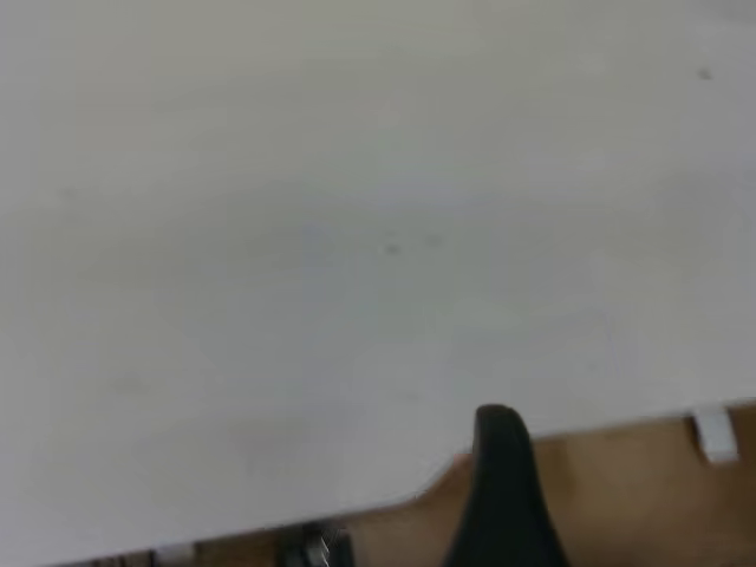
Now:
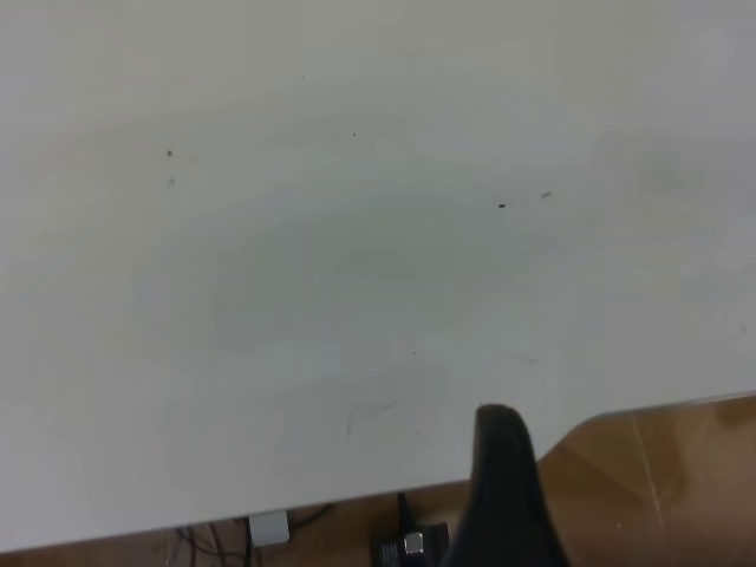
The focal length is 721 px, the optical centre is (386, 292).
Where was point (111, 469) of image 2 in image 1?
[14, 505]
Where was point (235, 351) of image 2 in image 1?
[141, 389]
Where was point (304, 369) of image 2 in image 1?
[208, 406]
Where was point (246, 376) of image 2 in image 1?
[151, 413]
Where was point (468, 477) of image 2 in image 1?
[361, 508]
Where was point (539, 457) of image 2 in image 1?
[426, 488]
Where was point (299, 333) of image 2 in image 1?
[204, 372]
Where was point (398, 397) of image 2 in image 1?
[298, 433]
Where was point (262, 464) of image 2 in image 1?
[165, 499]
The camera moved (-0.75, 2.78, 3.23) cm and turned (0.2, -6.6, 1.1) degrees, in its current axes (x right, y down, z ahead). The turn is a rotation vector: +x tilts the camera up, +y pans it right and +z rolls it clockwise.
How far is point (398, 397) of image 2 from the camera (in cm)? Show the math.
In image 1: (298, 433)
Lens distortion: small
Corrected for the turn = (298, 433) rotated by (-0.2, 6.6, -1.1) degrees = (384, 435)
Shift in y = 435 - 397 = 38 px
Pixels from centre = 435 - 292 = 143 px
Depth = (focal length · move down - pixels from centre · move ahead) / shift = (721 · 2.78 - 143 · 3.23) / 38 = (2004.38 - 461.89) / 38 = 1542.49 / 38 = 40.6 cm
